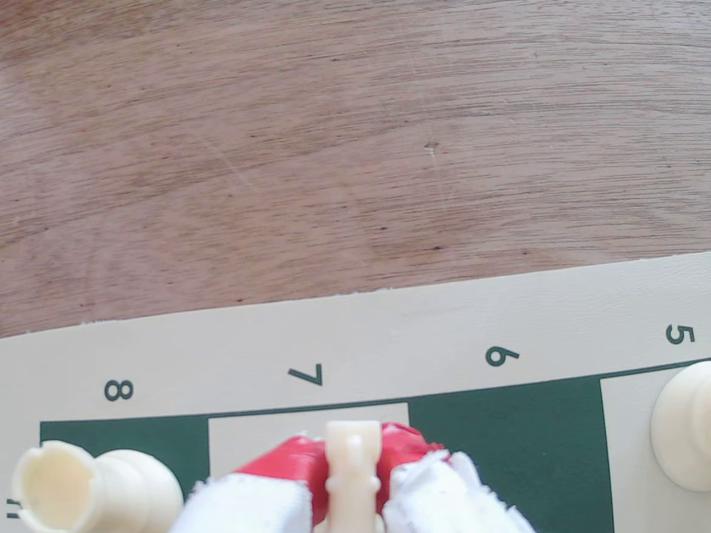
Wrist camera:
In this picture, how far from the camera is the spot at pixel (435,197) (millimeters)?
153 millimeters

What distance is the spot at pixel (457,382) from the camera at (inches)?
5.4 inches

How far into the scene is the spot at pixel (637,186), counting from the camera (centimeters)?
15.0 centimeters

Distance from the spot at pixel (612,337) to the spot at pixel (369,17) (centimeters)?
9.3 centimeters

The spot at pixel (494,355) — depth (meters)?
0.139 meters

